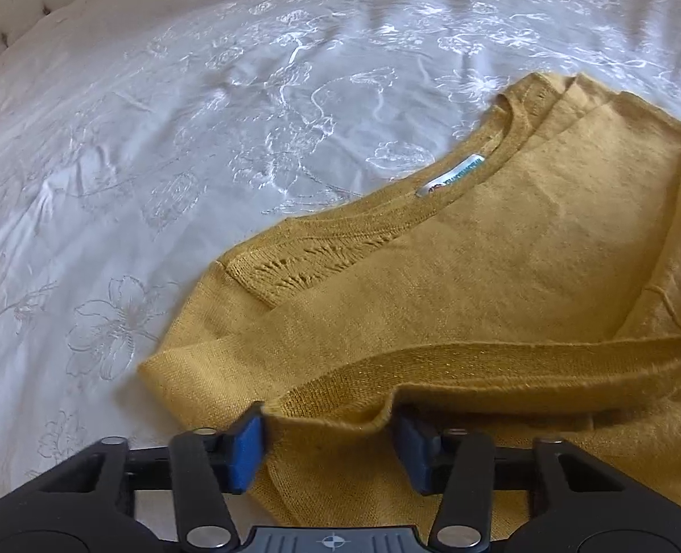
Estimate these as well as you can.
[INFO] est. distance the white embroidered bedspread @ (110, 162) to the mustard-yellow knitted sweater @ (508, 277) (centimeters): 33.2
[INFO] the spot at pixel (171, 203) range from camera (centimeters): 26.7
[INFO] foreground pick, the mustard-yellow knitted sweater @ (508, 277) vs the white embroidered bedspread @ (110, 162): mustard-yellow knitted sweater
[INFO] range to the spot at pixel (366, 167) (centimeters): 26.3
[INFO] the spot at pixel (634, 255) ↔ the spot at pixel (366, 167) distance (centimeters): 16.9
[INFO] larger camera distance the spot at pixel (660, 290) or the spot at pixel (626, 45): spot at pixel (626, 45)
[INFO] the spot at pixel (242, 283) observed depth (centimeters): 20.6
